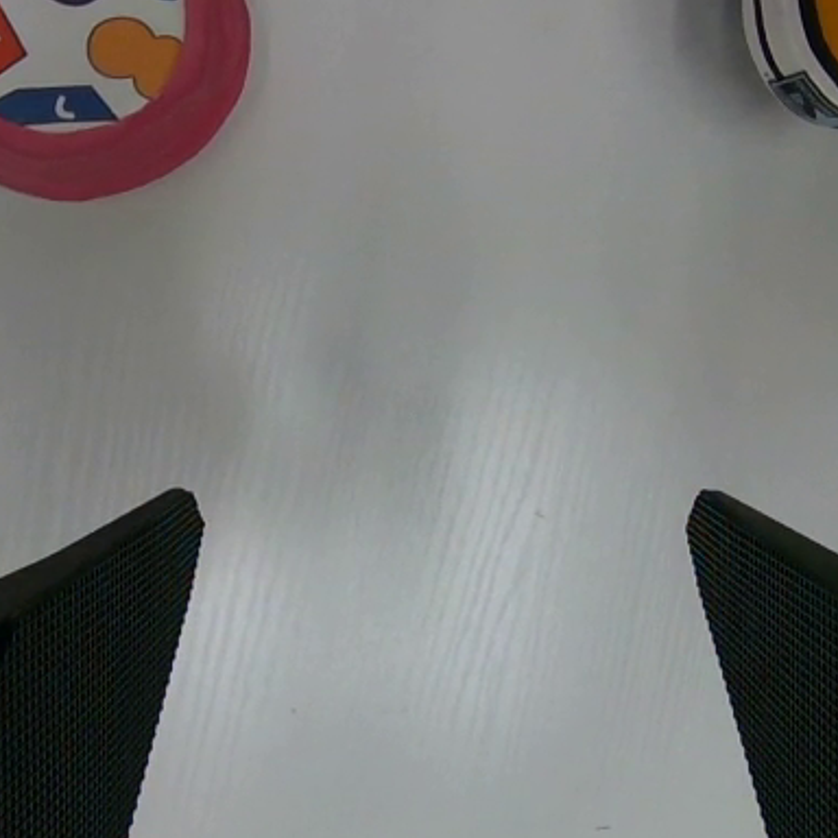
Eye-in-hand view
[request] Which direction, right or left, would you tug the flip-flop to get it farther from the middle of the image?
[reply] left
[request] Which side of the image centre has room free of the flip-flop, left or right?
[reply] right
